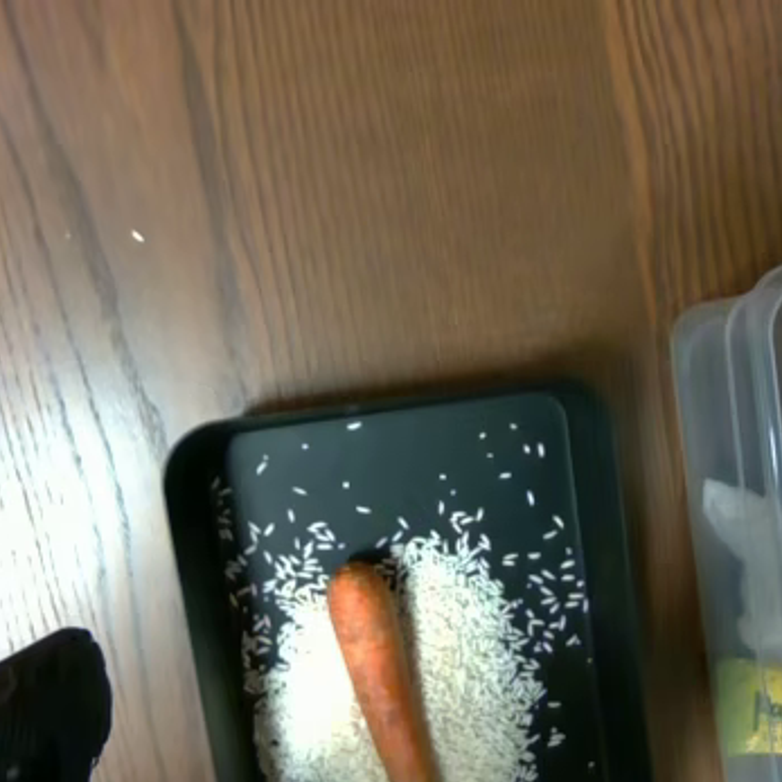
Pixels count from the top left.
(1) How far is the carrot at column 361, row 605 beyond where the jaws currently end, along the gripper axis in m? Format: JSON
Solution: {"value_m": 0.177}
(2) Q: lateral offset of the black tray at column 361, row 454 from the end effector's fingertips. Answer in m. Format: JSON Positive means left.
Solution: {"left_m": 0.038}
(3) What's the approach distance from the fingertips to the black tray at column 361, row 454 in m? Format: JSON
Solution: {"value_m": 0.222}
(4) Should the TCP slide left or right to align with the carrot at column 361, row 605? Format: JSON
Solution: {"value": "left"}
